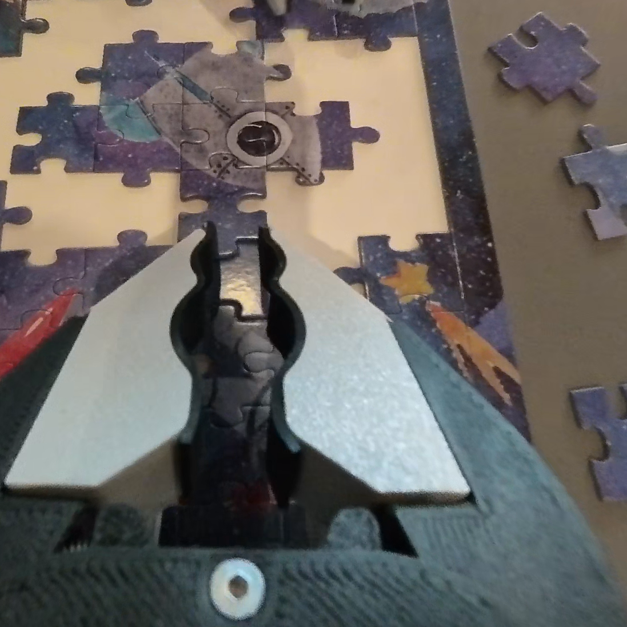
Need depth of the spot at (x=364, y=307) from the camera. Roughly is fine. The spot at (x=364, y=307) has a depth from the camera of 10cm.
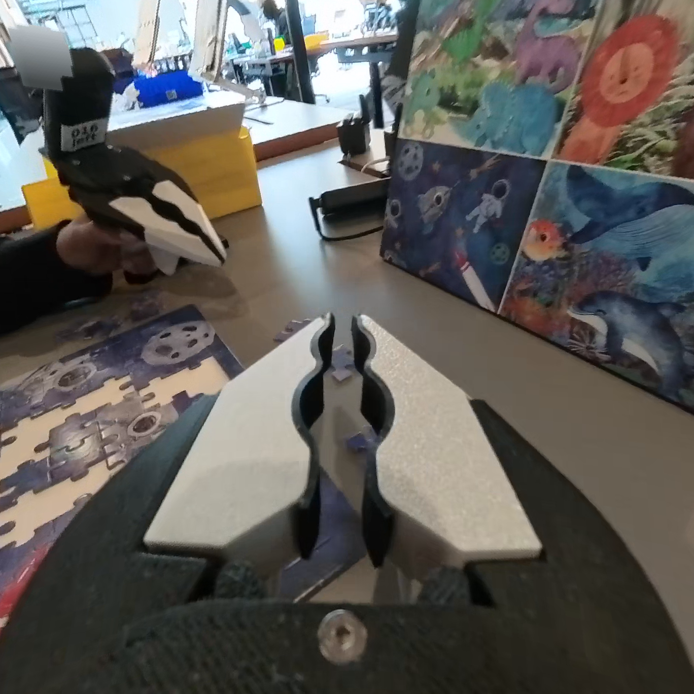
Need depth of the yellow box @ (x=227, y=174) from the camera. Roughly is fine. The yellow box @ (x=227, y=174) has a depth from the camera of 56cm.
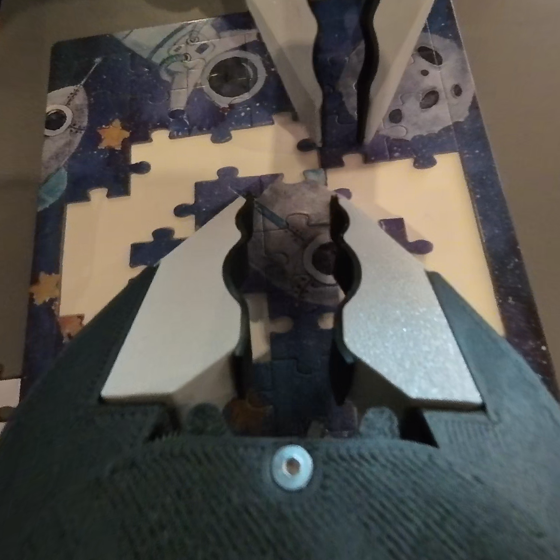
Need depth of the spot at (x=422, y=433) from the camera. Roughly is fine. The spot at (x=422, y=433) has a depth from the camera of 7cm.
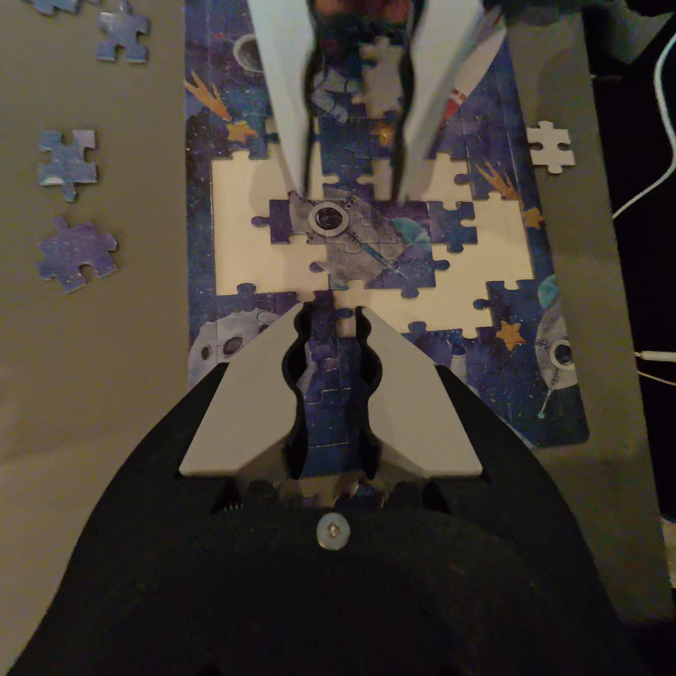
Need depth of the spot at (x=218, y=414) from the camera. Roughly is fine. The spot at (x=218, y=414) has a depth from the camera of 8cm.
